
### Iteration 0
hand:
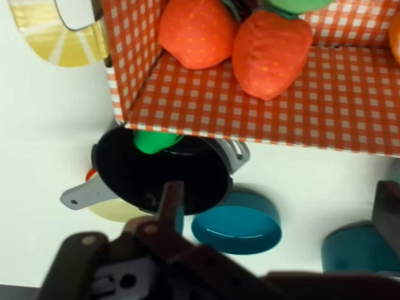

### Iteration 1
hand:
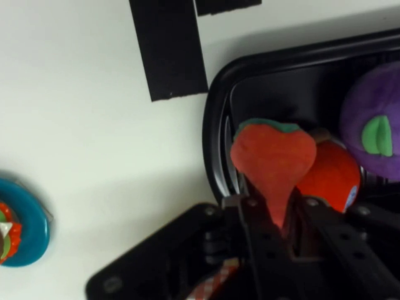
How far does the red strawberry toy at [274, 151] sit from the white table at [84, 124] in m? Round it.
0.19
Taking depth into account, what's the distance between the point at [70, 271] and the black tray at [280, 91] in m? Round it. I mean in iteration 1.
0.29
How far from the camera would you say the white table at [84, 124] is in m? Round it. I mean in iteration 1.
0.28
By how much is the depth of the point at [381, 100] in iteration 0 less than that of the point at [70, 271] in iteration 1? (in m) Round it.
0.09
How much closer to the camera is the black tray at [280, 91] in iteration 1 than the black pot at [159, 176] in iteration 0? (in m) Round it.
0.09
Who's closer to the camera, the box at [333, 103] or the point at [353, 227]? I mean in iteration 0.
box at [333, 103]
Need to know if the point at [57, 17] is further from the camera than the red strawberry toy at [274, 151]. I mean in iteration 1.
Yes.
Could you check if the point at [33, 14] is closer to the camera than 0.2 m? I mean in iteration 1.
No.
